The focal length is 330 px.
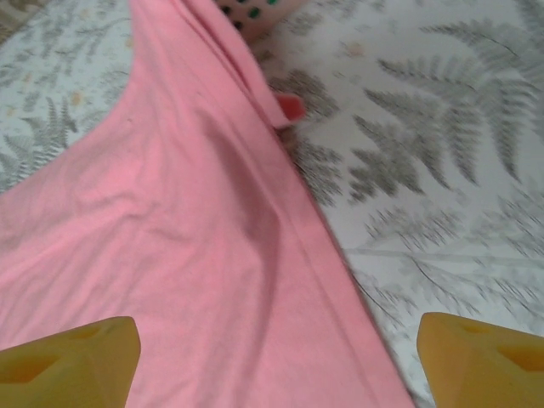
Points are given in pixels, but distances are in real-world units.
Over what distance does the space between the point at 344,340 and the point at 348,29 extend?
0.629 feet

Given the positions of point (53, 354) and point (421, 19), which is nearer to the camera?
point (53, 354)

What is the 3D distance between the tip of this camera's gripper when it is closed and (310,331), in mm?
105

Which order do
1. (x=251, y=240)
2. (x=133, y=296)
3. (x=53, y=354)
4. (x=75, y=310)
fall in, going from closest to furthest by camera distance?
(x=53, y=354) → (x=251, y=240) → (x=133, y=296) → (x=75, y=310)

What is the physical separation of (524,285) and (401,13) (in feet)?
0.548

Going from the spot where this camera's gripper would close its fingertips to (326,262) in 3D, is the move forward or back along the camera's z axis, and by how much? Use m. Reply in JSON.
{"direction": "forward", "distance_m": 0.100}

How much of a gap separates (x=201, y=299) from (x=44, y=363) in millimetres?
155

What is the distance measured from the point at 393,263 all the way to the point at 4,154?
404mm

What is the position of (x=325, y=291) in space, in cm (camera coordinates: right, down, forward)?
(3.0, 5.1, 19.0)

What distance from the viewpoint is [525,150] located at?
16.3cm

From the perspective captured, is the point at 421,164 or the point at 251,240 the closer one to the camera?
the point at 421,164

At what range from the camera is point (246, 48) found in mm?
176

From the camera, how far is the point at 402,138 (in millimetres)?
188

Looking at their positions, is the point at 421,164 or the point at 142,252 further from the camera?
the point at 142,252

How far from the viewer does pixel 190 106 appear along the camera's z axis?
20.6 cm

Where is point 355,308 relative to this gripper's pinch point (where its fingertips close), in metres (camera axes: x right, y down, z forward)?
(0.043, 0.022, 0.089)

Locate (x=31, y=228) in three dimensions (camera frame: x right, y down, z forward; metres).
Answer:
(-0.229, 0.023, 0.308)

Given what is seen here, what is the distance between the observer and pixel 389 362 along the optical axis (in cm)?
17.1

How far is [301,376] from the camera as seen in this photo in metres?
0.187

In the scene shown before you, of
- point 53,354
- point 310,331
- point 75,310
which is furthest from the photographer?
point 75,310

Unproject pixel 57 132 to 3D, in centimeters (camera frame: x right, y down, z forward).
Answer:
(-21.2, -7.0, 32.1)

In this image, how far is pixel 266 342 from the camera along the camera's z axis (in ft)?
0.653

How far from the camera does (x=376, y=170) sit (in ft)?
0.626

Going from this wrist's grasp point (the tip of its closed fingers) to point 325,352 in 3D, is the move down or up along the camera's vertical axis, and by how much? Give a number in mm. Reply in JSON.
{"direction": "down", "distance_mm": 47}

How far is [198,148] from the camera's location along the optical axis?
0.733 feet

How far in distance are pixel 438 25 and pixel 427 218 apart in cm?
11.3

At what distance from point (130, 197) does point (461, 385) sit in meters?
0.252
